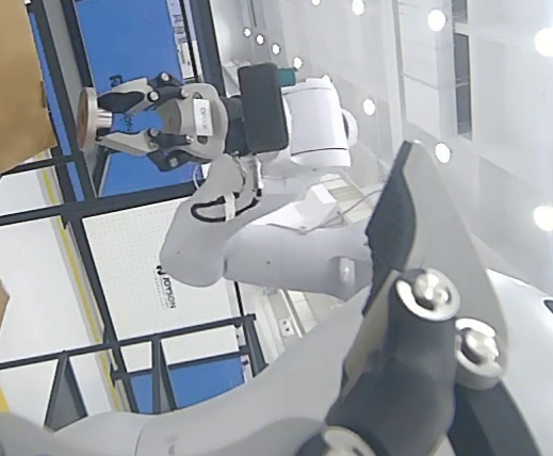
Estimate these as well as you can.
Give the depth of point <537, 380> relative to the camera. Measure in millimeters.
457mm
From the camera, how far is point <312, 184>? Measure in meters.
0.597m
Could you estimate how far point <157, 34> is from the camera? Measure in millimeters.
2924mm
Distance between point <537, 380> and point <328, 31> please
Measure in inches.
289.5in
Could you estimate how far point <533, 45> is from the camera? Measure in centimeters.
531.3cm
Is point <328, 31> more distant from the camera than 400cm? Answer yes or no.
yes
